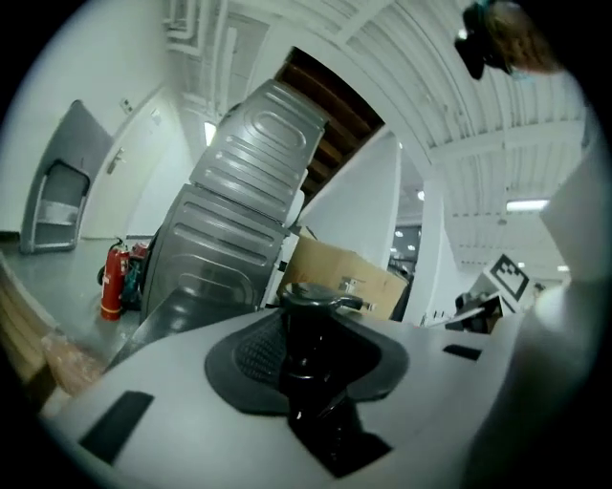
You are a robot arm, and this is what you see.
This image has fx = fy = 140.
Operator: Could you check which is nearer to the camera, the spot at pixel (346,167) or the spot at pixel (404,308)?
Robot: the spot at pixel (404,308)
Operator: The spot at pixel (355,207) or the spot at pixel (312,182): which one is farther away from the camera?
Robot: the spot at pixel (312,182)
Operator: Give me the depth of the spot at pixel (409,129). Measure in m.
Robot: 1.12 m
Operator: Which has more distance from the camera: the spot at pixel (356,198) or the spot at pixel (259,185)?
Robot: the spot at pixel (356,198)
